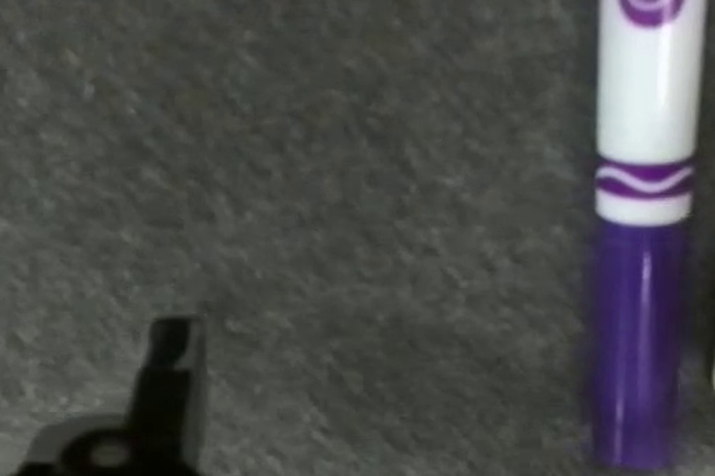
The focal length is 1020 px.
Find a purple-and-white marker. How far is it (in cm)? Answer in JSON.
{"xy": [633, 201], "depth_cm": 16.1}
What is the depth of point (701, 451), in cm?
19.2
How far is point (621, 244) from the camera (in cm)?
16.5
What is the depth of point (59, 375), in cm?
18.9
